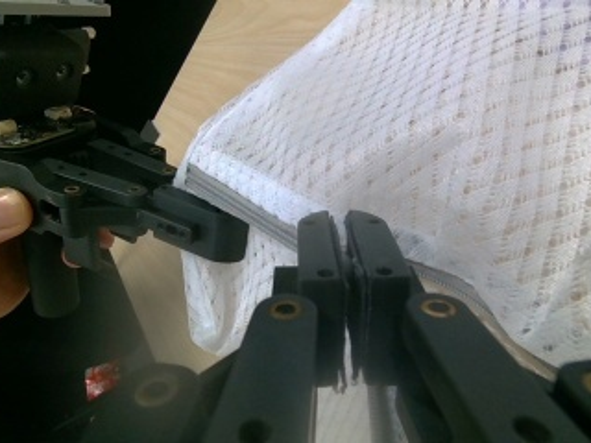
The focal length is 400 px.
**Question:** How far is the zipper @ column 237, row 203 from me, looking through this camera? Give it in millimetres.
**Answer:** Maybe 133 mm.

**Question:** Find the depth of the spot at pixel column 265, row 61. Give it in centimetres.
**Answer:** It's about 28.5 cm away.

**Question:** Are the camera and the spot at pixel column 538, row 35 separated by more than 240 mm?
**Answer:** no

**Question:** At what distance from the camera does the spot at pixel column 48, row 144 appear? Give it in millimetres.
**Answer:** About 147 mm.

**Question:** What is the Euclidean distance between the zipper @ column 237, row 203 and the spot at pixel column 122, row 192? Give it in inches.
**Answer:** About 1.5 in, straight-line.

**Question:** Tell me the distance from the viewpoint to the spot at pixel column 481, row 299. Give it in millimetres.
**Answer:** Roughly 106 mm from the viewpoint.

